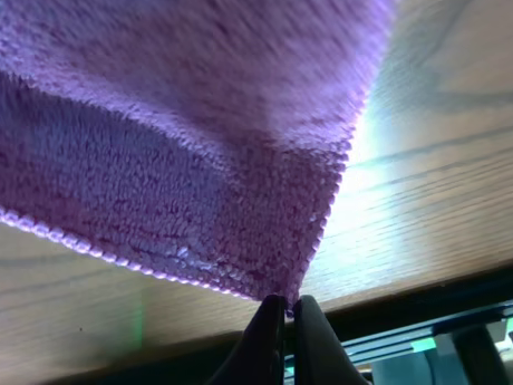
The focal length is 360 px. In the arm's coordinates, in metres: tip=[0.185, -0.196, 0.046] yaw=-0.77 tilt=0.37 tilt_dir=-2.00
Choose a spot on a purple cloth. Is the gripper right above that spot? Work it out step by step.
Purple cloth: at (144, 105)
Where the gripper would land: (264, 163)
Offset right in the image ≈ -0.036 m
Offset up in the image ≈ 0.030 m
Image right, in the arm's axes = (cos(yaw), sin(yaw)) = (cos(-0.77), sin(-0.77)) = (0.718, -0.696)
Image up, in the arm's axes = (-sin(yaw), cos(yaw)) = (0.696, 0.718)
Move = offset right × image right + offset up × image up = -0.036 × (0.718, -0.696) + 0.030 × (0.696, 0.718) = (-0.005, 0.047) m
Goal = tip + move = (0.185, -0.196) + (-0.005, 0.047) = (0.180, -0.149) m
Distance to move = √((-0.005)² + 0.047²) = 0.047 m
Lined up (within 0.02 m)? 0.047 ≥ 0.02, so no
